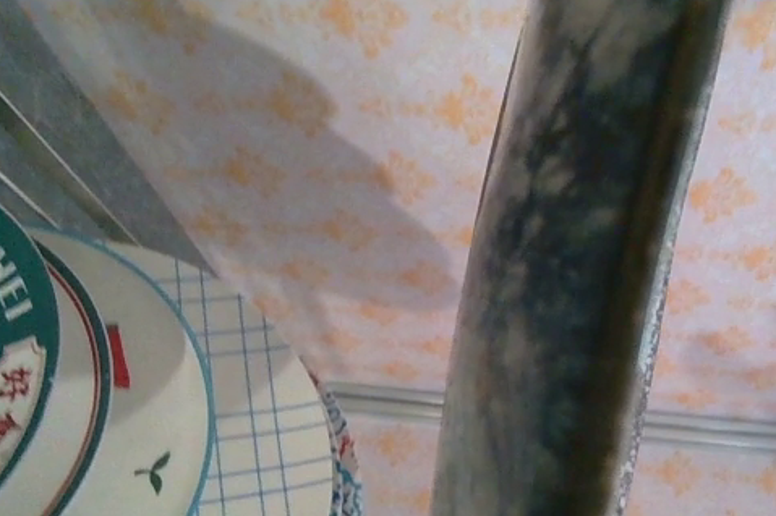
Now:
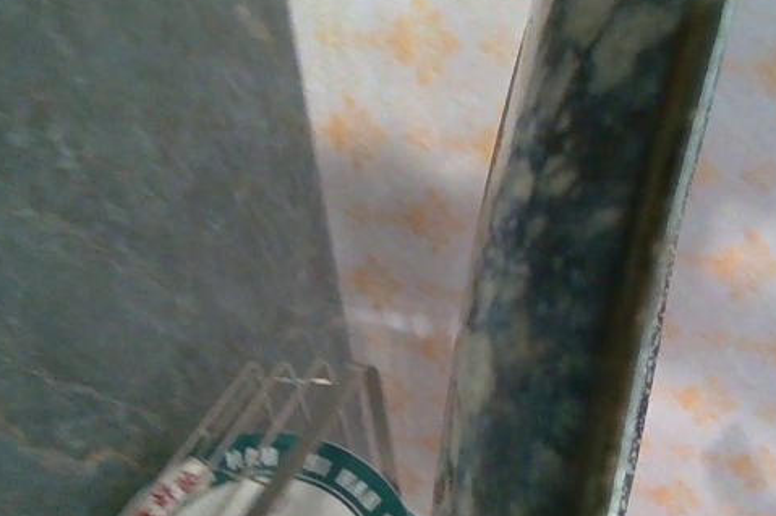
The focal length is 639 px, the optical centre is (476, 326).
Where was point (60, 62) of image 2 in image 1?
out of view
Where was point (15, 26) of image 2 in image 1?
out of view
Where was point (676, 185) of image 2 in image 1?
on the gripper
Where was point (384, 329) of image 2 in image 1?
out of view
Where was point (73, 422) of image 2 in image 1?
out of view
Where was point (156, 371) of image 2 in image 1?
out of view
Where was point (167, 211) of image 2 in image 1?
out of view
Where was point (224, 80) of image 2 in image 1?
out of view
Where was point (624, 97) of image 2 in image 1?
on the gripper
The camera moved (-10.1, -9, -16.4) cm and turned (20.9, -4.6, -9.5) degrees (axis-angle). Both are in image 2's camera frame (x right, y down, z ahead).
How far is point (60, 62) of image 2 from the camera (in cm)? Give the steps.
In image 1: out of view, so can't triangulate
Depth ≈ 29.3 cm
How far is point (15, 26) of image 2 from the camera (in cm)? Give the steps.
In image 1: out of view, so can't triangulate
Depth ≈ 27.1 cm
